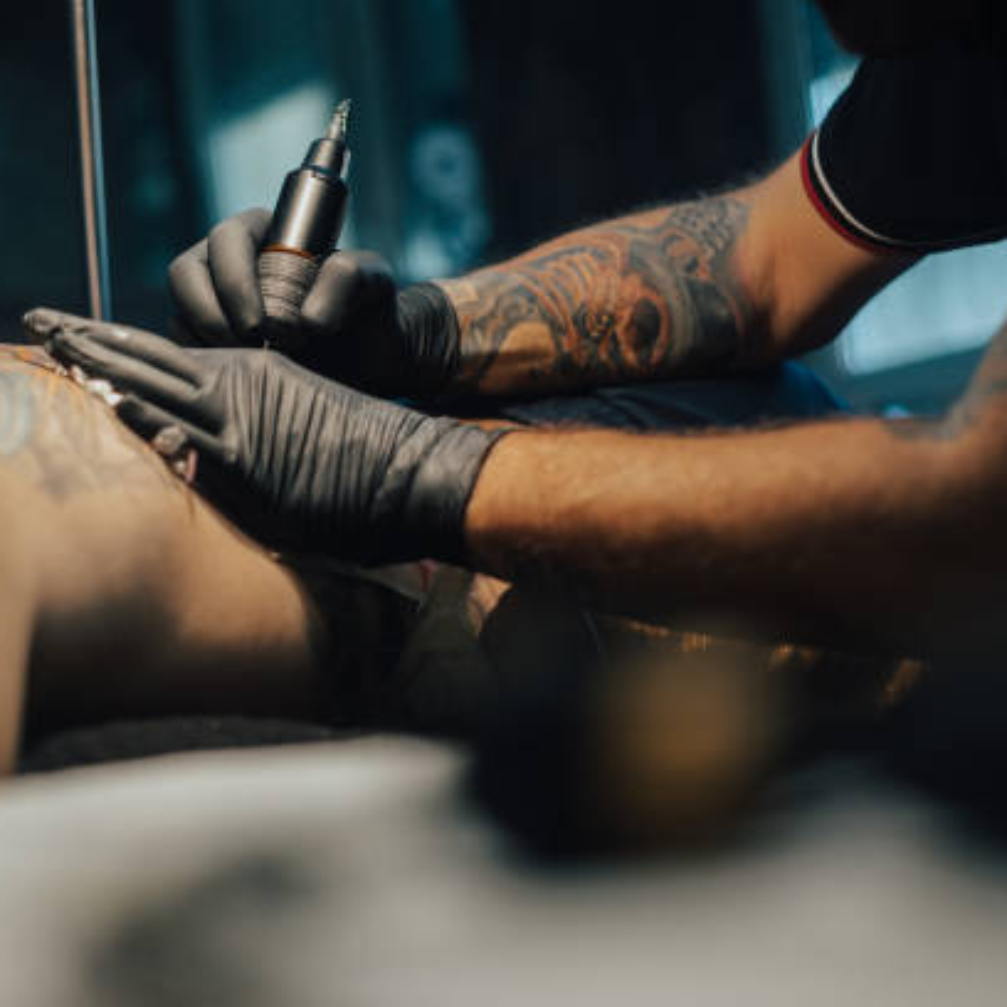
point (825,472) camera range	0.580 m
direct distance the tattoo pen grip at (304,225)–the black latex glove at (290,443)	0.147 m
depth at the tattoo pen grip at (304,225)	0.725 m
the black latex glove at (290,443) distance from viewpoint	0.627 m
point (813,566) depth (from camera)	0.582 m
